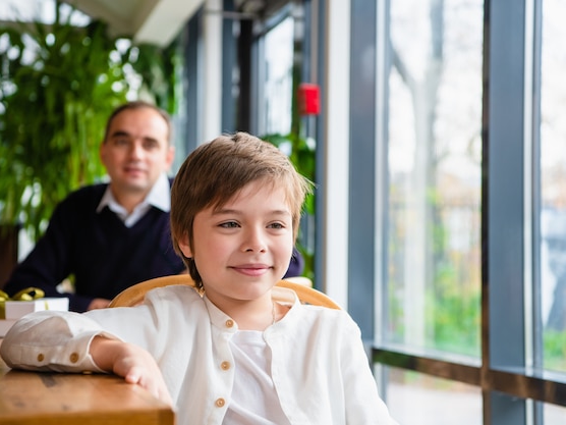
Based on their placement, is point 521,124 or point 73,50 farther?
point 73,50

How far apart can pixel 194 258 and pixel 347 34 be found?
89.7 inches

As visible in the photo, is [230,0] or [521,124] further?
[230,0]

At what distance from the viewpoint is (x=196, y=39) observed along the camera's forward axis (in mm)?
6359

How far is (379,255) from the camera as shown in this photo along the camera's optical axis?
3.71 m

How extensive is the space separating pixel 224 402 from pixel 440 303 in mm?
1929

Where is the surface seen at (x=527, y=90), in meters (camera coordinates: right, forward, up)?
(0.75, 2.70, 0.37)

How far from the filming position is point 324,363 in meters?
1.47

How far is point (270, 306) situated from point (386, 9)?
243 centimetres

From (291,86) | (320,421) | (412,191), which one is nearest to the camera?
(320,421)

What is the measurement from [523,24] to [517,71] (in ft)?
0.50

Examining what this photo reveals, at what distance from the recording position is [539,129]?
2684 mm

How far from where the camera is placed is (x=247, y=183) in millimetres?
1476

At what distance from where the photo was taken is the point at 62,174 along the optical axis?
542 centimetres

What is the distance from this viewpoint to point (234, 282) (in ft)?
4.78

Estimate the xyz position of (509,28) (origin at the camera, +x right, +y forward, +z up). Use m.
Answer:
(0.69, 2.70, 0.56)

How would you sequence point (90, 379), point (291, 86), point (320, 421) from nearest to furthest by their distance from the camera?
point (90, 379), point (320, 421), point (291, 86)

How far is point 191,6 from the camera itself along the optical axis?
5.36 meters

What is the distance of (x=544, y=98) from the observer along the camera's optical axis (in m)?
2.66

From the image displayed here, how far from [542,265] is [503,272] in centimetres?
12

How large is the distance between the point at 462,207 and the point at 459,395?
65 cm

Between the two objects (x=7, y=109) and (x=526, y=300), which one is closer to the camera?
(x=526, y=300)

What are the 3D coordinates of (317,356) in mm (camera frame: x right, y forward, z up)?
(57, 1467, -238)
